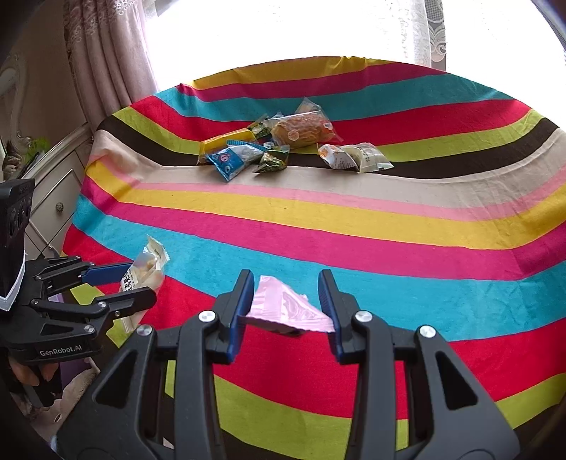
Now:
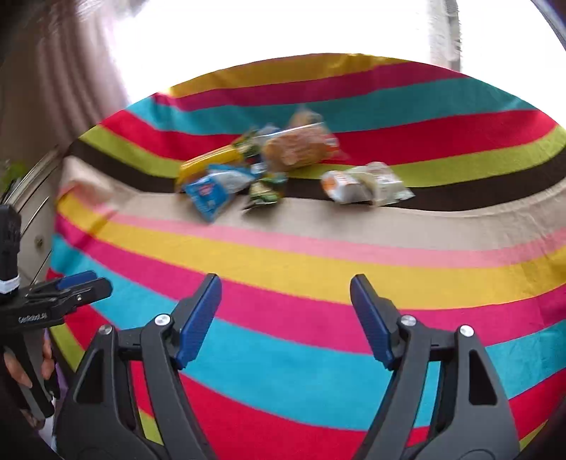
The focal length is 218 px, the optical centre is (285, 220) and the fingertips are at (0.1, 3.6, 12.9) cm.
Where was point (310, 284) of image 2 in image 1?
[305, 219]
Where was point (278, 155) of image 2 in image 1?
[284, 133]
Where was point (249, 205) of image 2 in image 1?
[260, 169]
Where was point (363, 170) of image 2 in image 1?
[353, 146]
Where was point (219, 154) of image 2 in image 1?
[236, 134]
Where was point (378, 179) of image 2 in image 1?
[363, 151]
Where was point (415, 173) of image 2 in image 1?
[397, 151]
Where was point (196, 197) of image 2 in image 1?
[216, 163]
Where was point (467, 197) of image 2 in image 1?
[441, 169]
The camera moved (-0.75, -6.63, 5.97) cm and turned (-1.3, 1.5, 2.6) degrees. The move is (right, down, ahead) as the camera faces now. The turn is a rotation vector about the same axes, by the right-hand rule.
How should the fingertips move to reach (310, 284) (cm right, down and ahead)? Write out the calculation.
Same point in image 1: (305, 219)
Lens distortion: small
With the camera's turn undone = (305, 219) rotated by (1.3, -1.5, -2.6) degrees = (299, 213)
Shift in y = 213 − 284 = -71 px
Pixels from centre = 213 − 220 = -7 px
Depth = (focal length × move down − pixels from centre × move ahead) / shift = (218 × (-6.63) − (-7) × 5.97) / (-71) = (-1445.34 − (-41.79)) / (-71) = -1403.55 / (-71) = 19.8 cm
Right of the camera ≈ 2.3 cm
Down from the camera ≈ 6.0 cm
Offset = (right, down, depth) − fingertips = (2.3, 6.0, 19.8) − (0.1, 3.6, 12.9) = (2.2, 2.4, 6.9) cm
Between the fingers? no
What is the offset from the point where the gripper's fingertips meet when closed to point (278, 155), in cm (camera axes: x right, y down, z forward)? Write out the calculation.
Same point in image 1: (284, 133)
Lens distortion: too large to triangulate
Depth ≈ 28.7 cm
Right of the camera ≈ -1.0 cm
Down from the camera ≈ -8.8 cm
Offset = (right, down, depth) − fingertips = (-1.0, -8.8, 28.7) − (0.1, 3.6, 12.9) = (-1.1, -12.4, 15.8) cm
Between the fingers? no
